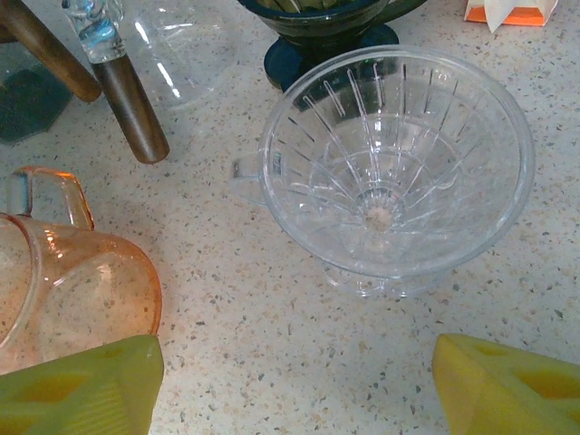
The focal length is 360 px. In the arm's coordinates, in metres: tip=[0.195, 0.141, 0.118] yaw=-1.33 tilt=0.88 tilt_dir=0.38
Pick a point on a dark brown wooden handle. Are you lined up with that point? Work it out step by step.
Dark brown wooden handle: at (19, 20)
Spot straight below the gripper: (331, 364)
Gap right in the image: about -0.177 m
Gap up in the image: about 0.200 m
Image right, in the arm's axes = (cos(yaw), sin(yaw)) = (cos(-1.33), sin(-1.33)) = (0.238, -0.971)
Image up, in the arm's axes = (-sin(yaw), cos(yaw)) = (0.971, 0.238)
Move = gap right * image right + gap up * image up = -0.177 * (0.238, -0.971) + 0.200 * (0.971, 0.238) = (0.152, 0.219) m
New position = tip + move = (0.195, 0.141) + (0.152, 0.219) = (0.347, 0.360) m
Length of the move = sqrt(0.152^2 + 0.219^2) = 0.267 m
Lined up (within 0.02 m)? 0.267 >= 0.02, so no
